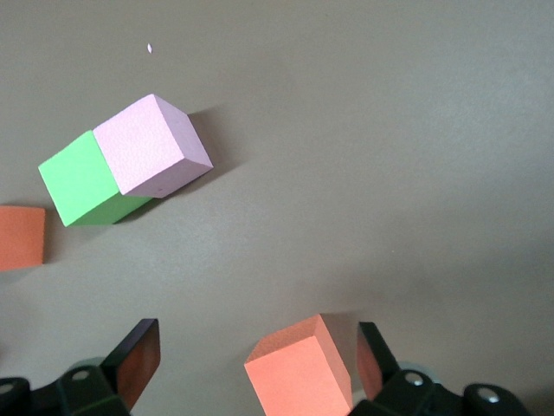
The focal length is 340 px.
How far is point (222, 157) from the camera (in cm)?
31.7
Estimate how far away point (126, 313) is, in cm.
33.1
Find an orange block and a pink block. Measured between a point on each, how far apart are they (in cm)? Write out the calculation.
Orange block: pixel (22, 223), depth ≈ 32.6 cm
Pink block: pixel (154, 153), depth ≈ 26.1 cm
Offset across the image ≈ 16.5 cm
Depth offset = 32.6 - 26.1 = 6.5 cm
Straight-line distance = √(offset across the image² + depth offset²) = √(16.5² + 6.5²) = 17.7 cm
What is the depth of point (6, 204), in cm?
35.9
